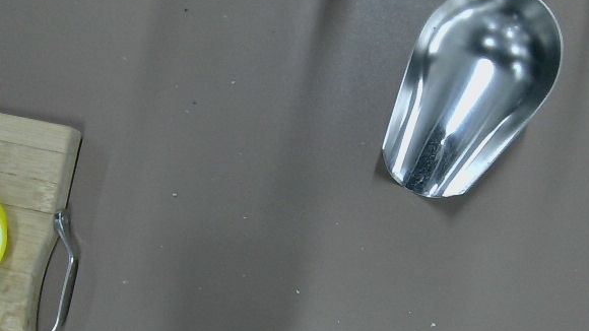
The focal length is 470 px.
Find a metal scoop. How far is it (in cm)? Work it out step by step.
Position in the image: (472, 86)
Opposite edges: (408, 65), (536, 110)
Apparent size = √((536 - 408)² + (110 - 65)²) = 136 px
Actual size ≈ 9.4 cm
Depth = focal length · actual size / apparent size = 470 · 9.4 / 136 = 32.5 cm
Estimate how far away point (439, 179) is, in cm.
33.8
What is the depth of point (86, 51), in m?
0.36
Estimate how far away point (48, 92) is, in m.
0.36
